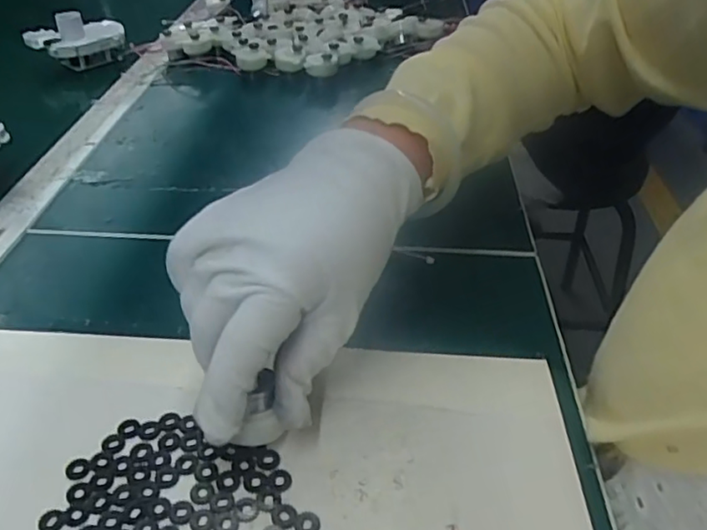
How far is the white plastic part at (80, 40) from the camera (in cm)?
68.4
